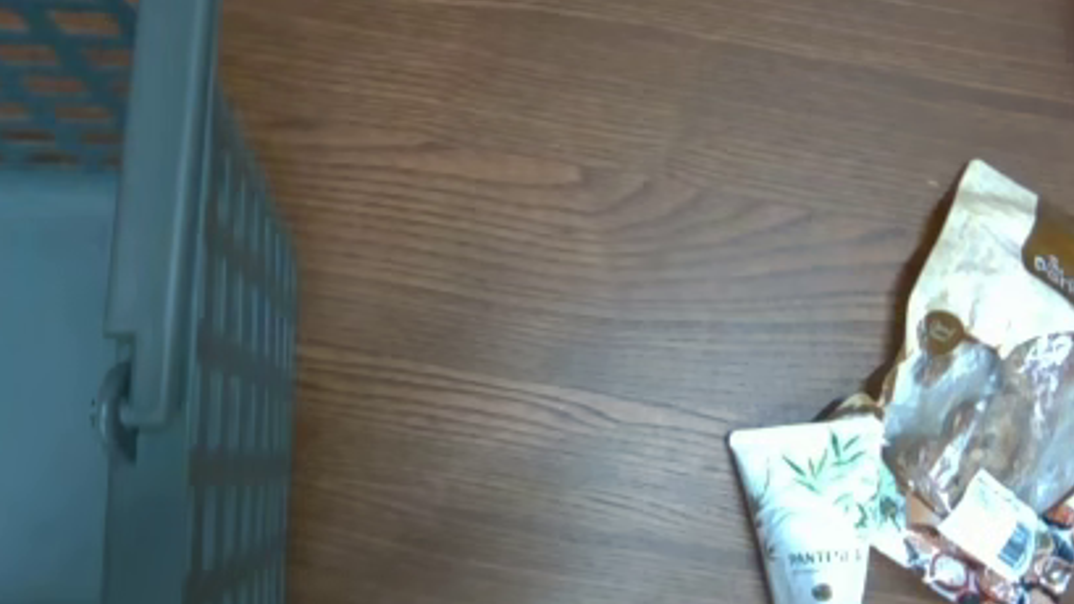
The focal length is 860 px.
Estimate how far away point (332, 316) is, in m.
0.457
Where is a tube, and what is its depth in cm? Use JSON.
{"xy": [825, 500], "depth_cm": 43.0}
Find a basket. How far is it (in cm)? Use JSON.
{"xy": [9, 250], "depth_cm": 44.3}
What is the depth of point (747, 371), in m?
0.468
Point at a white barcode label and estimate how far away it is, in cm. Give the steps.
Location: (988, 523)
Edges: (962, 502), (1032, 553)
Size in the image = sqrt((1032 - 962)**2 + (553 - 502)**2) = 87 px
True size ~ 4.6 cm
Depth = focal length * true size / size in the image = 860 * 4.6 / 87 = 45.5 cm
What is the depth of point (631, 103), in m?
0.478
